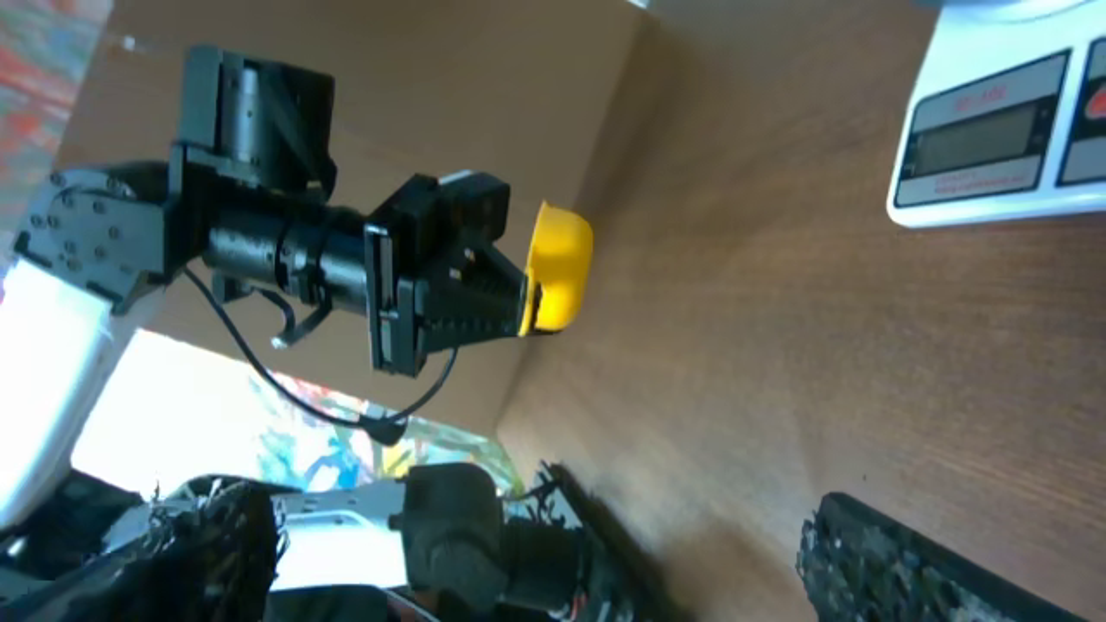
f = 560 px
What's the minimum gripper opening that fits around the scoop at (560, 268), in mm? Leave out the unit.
29
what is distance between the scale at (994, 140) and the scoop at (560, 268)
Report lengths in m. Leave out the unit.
0.193
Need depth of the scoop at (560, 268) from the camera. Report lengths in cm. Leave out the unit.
27.1
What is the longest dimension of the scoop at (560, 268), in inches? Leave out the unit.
2.4
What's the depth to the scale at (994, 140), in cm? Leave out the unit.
23.5
